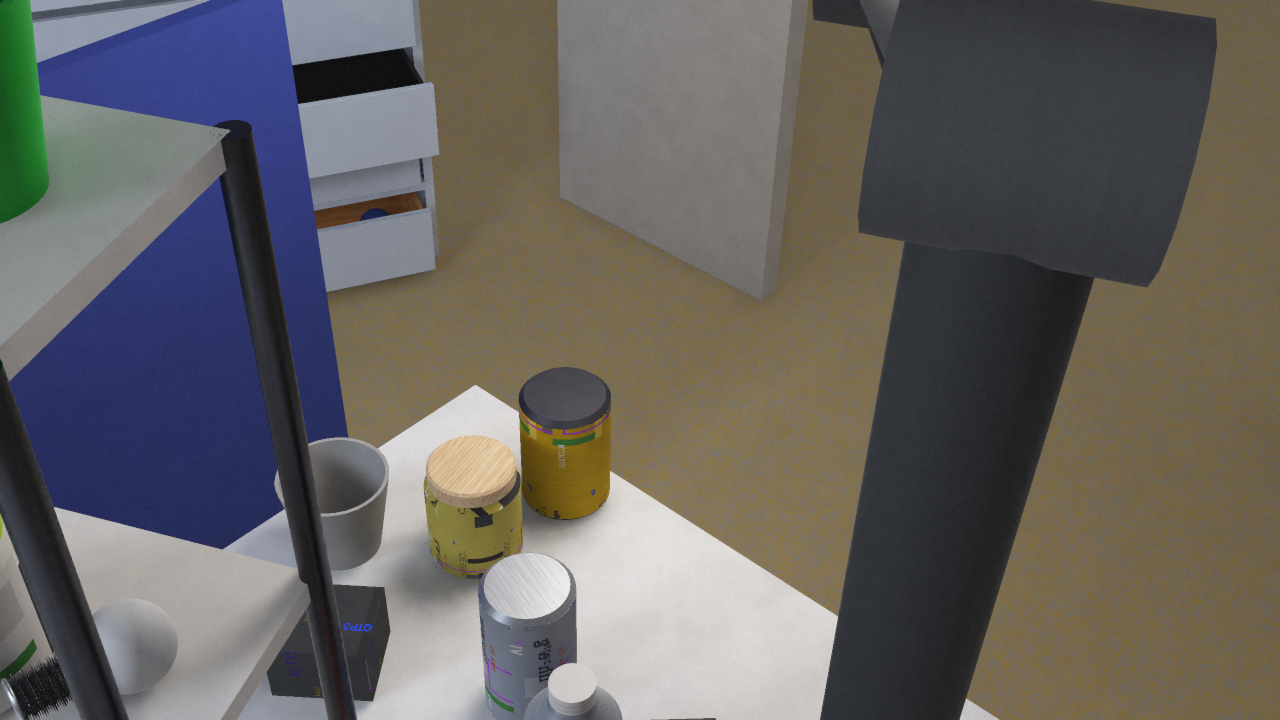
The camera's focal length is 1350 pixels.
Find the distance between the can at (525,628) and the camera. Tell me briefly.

Roughly 0.88 meters from the viewpoint.

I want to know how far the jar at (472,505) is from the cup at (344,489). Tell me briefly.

Roughly 0.15 meters.

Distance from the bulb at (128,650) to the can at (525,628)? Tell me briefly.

Just about 0.31 meters.

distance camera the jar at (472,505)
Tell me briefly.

Looks like 1.01 meters.

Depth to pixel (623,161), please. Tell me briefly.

It's about 2.64 meters away.

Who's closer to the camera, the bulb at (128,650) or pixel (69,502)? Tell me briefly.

The bulb at (128,650), I think.

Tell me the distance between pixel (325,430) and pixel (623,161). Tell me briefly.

approx 1.29 meters

